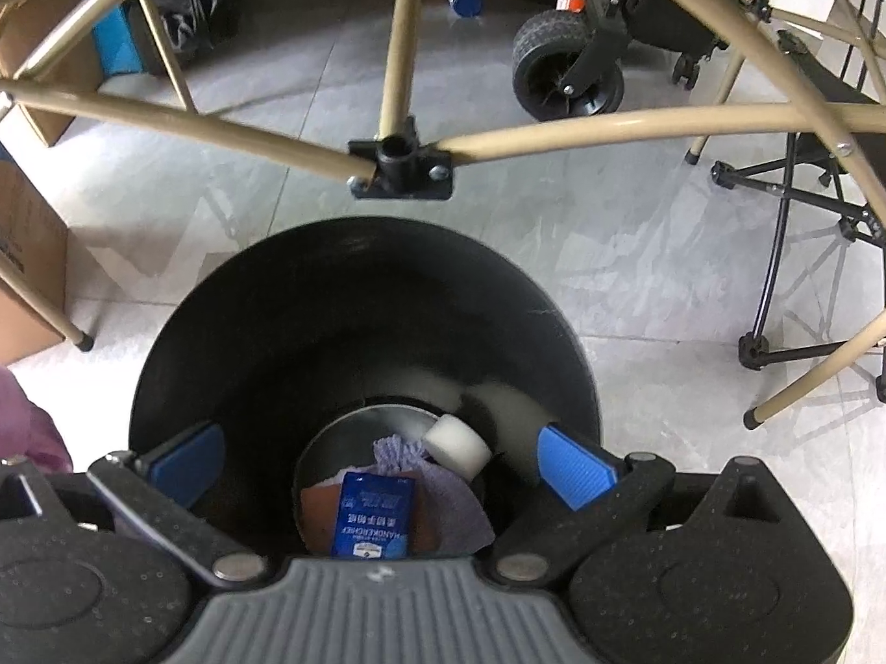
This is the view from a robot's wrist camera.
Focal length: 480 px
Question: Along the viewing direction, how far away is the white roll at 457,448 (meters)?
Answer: It's roughly 0.402 m from the lens.

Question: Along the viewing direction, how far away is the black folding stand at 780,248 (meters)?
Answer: It's roughly 0.439 m from the lens.

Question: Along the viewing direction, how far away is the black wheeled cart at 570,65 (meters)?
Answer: It's roughly 0.582 m from the lens.

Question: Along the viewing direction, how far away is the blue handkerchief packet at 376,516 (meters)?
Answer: It's roughly 0.336 m from the lens.

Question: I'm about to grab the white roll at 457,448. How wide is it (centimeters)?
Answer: 4.1 cm, roughly.

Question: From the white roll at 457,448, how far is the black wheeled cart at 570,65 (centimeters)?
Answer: The distance is about 53.9 cm.

